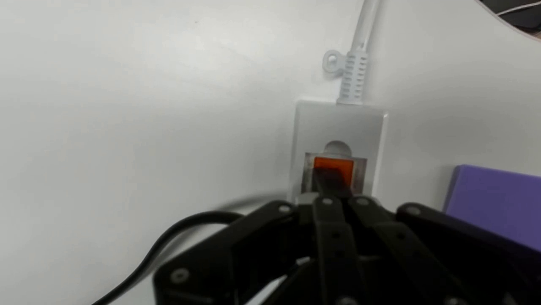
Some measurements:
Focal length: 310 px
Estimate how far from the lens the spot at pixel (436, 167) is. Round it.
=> 20 cm, roughly.
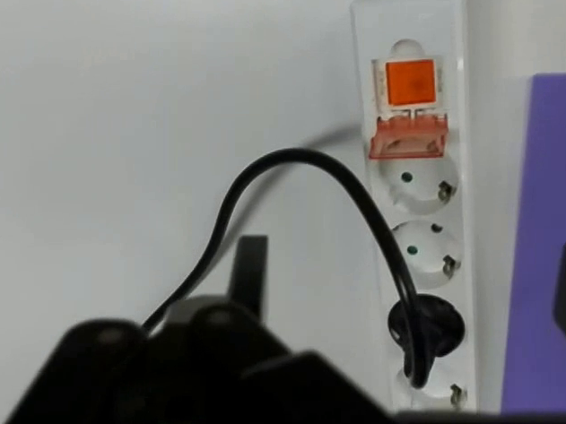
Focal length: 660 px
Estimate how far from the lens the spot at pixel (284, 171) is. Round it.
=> 37 cm, roughly.
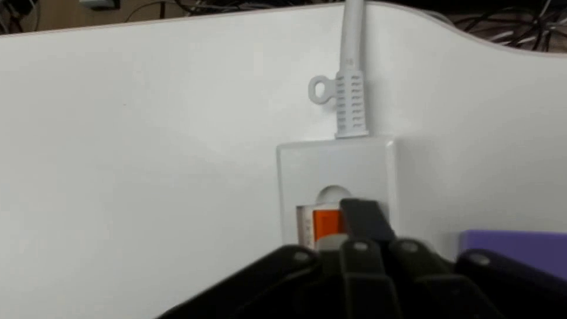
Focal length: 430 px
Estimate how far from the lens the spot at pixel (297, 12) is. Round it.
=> 21 cm, roughly.
